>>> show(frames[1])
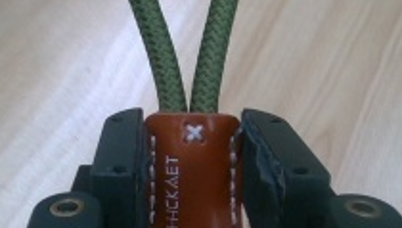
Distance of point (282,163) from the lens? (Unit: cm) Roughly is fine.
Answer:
8 cm from the camera.
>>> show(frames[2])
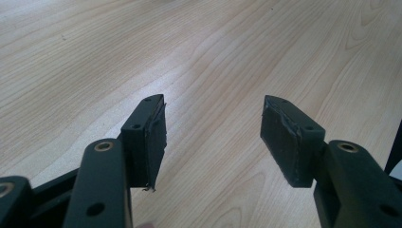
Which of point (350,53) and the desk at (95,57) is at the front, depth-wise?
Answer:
I'd say the desk at (95,57).
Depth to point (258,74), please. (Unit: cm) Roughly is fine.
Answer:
About 22 cm from the camera.
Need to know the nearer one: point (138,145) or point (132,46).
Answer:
Point (138,145), it seems.
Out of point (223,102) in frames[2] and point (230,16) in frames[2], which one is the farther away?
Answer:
Point (230,16) in frames[2] is farther.
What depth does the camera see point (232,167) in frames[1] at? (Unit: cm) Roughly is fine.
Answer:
Close to 10 cm.
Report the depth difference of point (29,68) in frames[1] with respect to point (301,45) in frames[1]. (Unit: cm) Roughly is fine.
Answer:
Close to -3 cm.
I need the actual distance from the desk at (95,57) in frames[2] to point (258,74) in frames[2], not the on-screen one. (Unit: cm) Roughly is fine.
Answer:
That's roughly 16 cm.
